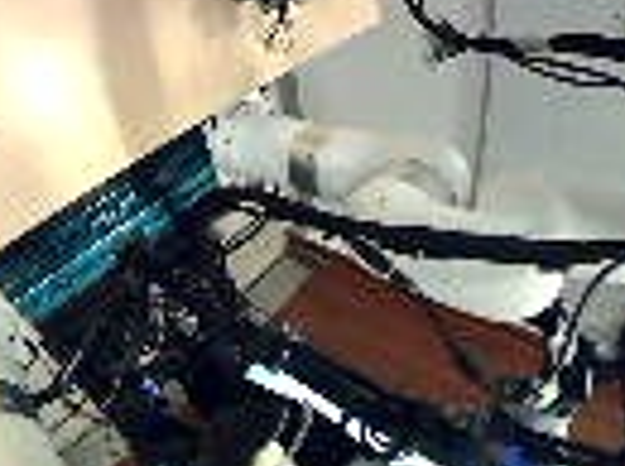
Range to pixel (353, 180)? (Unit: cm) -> 40.5
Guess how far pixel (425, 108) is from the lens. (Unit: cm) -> 121.2
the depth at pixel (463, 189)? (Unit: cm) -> 35.5
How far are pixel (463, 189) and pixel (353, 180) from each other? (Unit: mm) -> 118
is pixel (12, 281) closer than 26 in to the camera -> yep
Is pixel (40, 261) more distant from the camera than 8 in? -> yep
